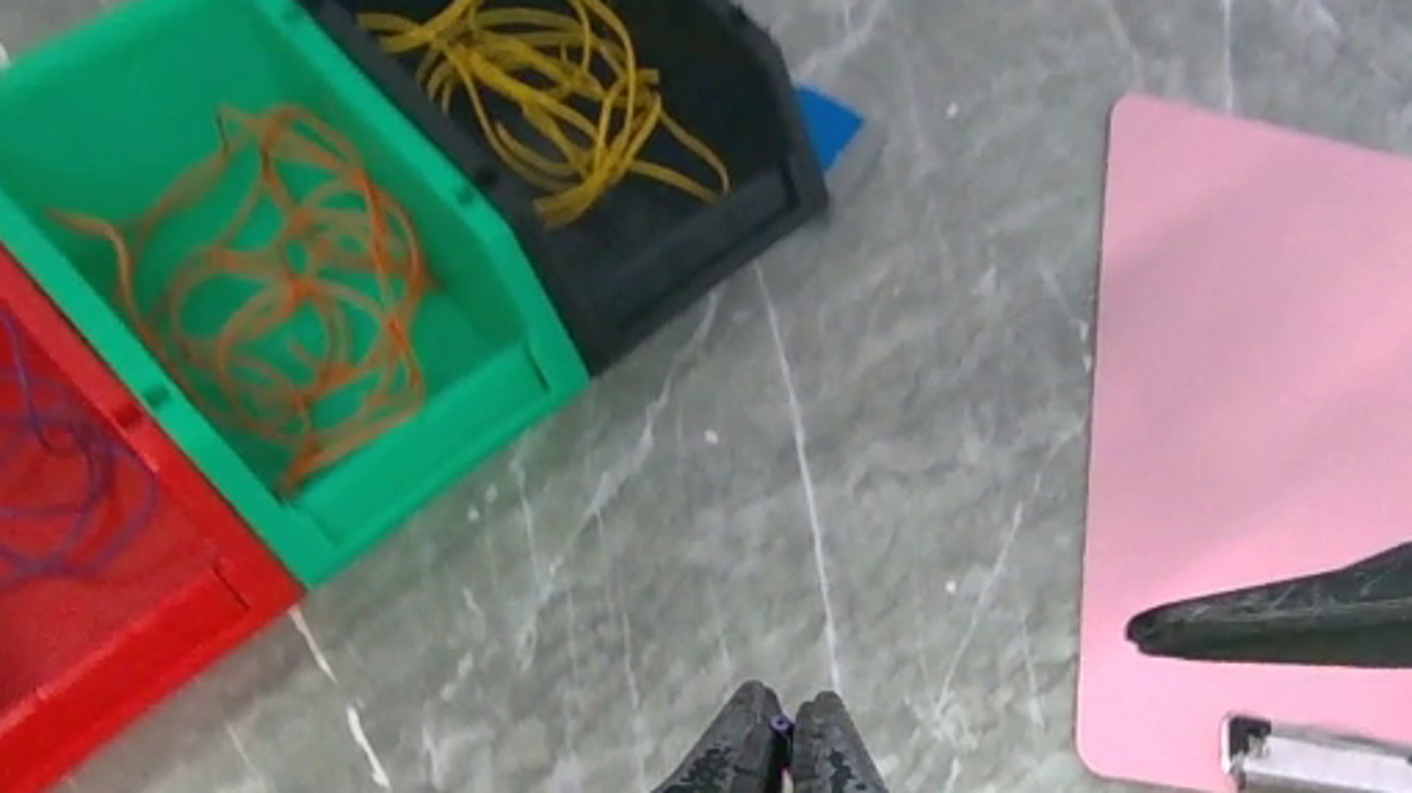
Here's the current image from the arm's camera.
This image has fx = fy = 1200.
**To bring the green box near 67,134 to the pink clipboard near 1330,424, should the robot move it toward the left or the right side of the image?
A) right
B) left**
A) right

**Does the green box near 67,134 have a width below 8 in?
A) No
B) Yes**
B) Yes

